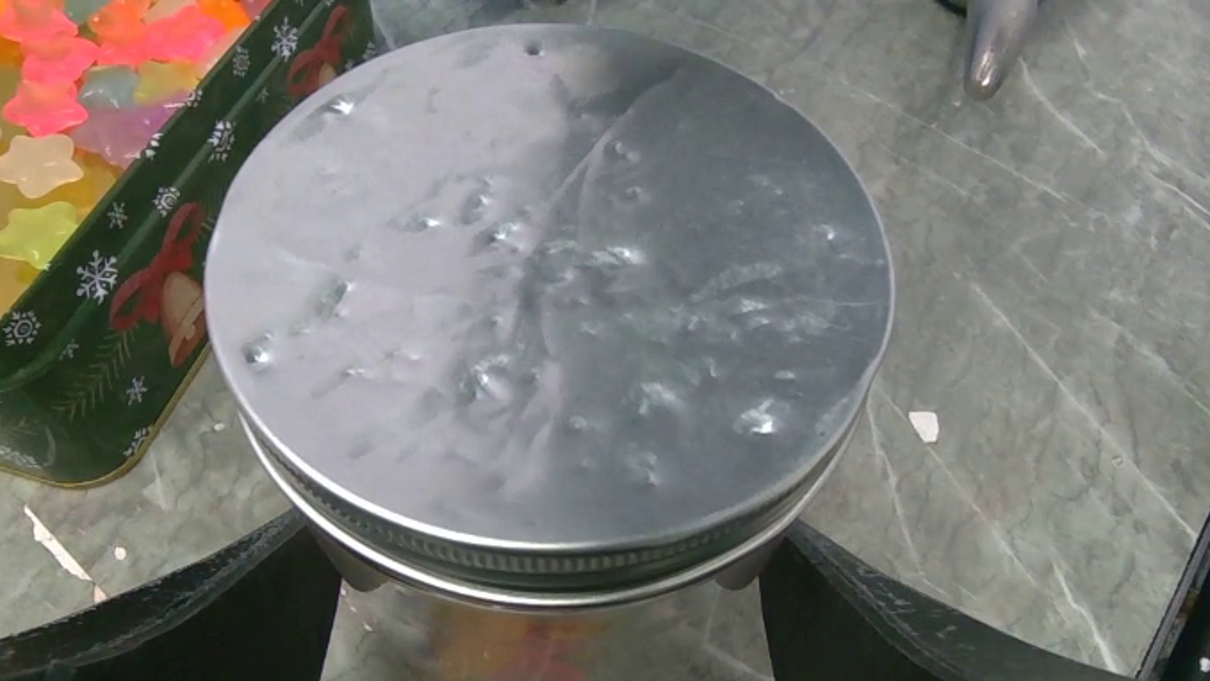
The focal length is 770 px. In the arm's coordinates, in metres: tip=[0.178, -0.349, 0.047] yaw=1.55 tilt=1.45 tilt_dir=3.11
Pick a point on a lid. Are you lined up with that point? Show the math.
Lid: pixel (547, 275)
Going straight down, the gripper lands at: (554, 522)
Error right in the image: about -0.007 m
Error up in the image: about 0.000 m
Image right, in the arm's axes = (cos(yaw), sin(yaw)) = (cos(1.55), sin(1.55)) = (0.021, 1.000)
Image up, in the arm's axes = (-sin(yaw), cos(yaw)) = (-1.000, 0.021)
Move = error right * image right + error up * image up = -0.007 * (0.021, 1.000) + 0.000 * (-1.000, 0.021) = (0.000, -0.007) m
New position = tip + move = (0.178, -0.349) + (0.000, -0.007) = (0.178, -0.356) m
Distance to move = sqrt(0.000^2 + (-0.007)^2) = 0.007 m
Lined up (within 0.02 m)? 0.007 < 0.02, so yes
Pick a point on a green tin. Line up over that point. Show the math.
Green tin: pixel (45, 396)
Going straight down, the gripper lands at: (554, 522)
Error right in the image: about -0.101 m
Error up in the image: about 0.020 m
Image right, in the arm's axes = (cos(yaw), sin(yaw)) = (cos(1.55), sin(1.55)) = (0.021, 1.000)
Image up, in the arm's axes = (-sin(yaw), cos(yaw)) = (-1.000, 0.021)
Move = error right * image right + error up * image up = -0.101 * (0.021, 1.000) + 0.020 * (-1.000, 0.021) = (-0.022, -0.101) m
New position = tip + move = (0.178, -0.349) + (-0.022, -0.101) = (0.156, -0.450) m
Distance to move = sqrt((-0.022)^2 + (-0.101)^2) = 0.103 m
Lined up before the move (within 0.02 m)? 0.103 >= 0.02, so no
